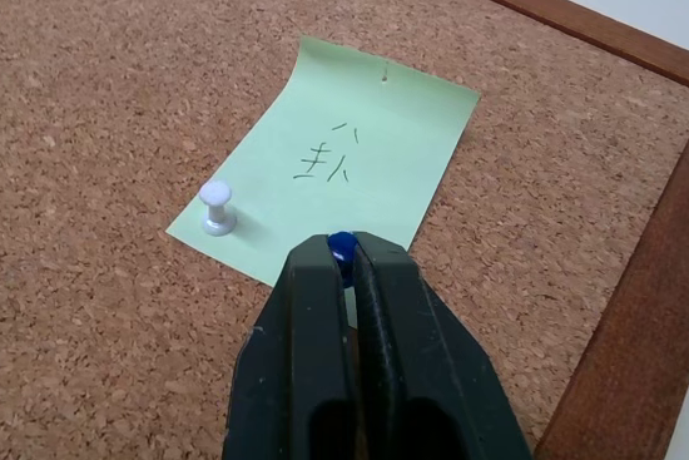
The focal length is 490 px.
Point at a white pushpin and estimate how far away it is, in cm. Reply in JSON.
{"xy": [214, 193], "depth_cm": 10.4}
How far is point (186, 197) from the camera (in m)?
0.118
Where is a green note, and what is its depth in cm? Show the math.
Pixel: (348, 152)
Opposite edges: (253, 129), (422, 214)
Apparent size = √((422 − 253)² + (214 − 129)²) = 189 px
Real size ≈ 4.9 cm
Distance = focal length × real size / apparent size = 490 × 4.9 / 189 = 12.7 cm
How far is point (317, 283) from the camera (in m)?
0.079
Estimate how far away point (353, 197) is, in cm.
12.1
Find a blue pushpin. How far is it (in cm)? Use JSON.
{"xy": [342, 242], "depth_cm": 9.7}
